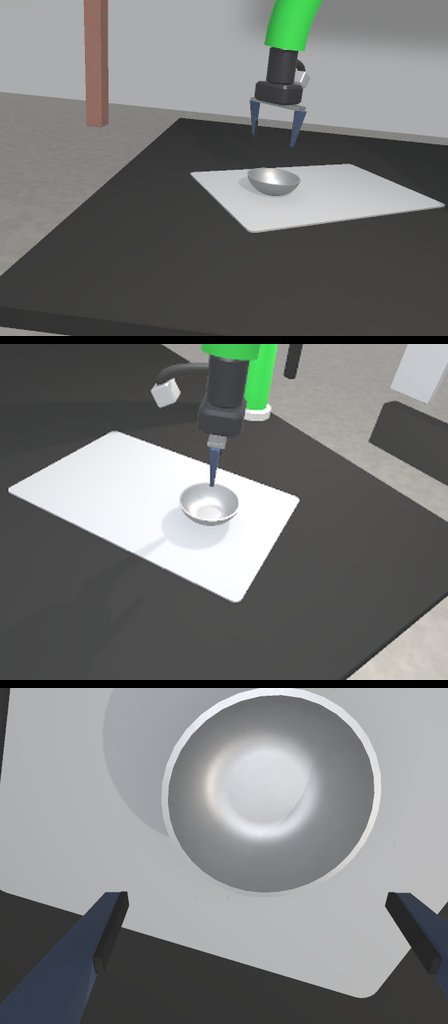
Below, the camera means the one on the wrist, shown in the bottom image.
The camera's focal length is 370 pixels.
What's the depth to the bowl at (271, 791)?
Approx. 19.3 cm.
So how far is the spot at pixel (247, 718) from the bowl at (271, 791)?
Approx. 4.0 cm.
how far is the spot at pixel (200, 695) from the spot at pixel (82, 888) in real life
Approx. 13.0 cm.
Which is nearest the camera out of the spot at pixel (358, 794) and the spot at pixel (337, 936)?
The spot at pixel (358, 794).
Report the depth value at the spot at pixel (247, 718).
Approx. 16.9 cm.
